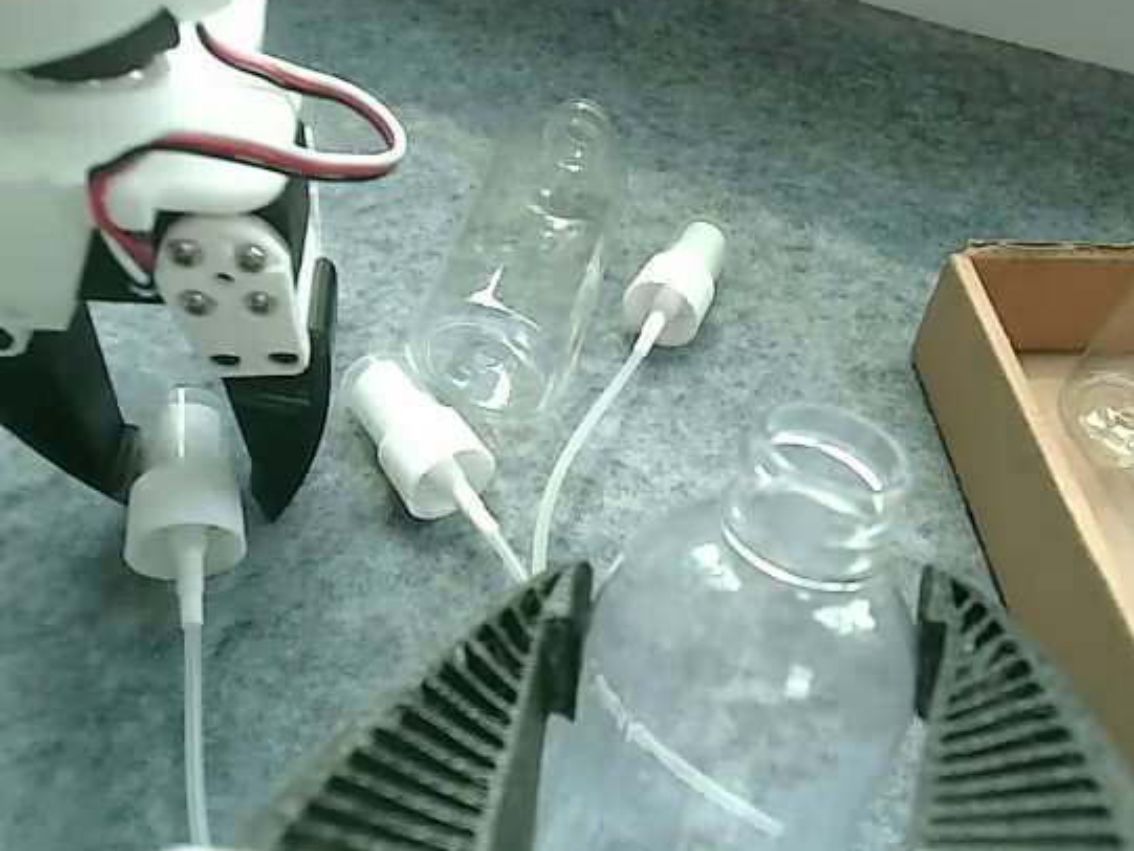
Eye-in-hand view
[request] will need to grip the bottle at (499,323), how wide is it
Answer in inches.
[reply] 1.9 in
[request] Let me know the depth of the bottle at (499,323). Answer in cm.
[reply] 27.3 cm
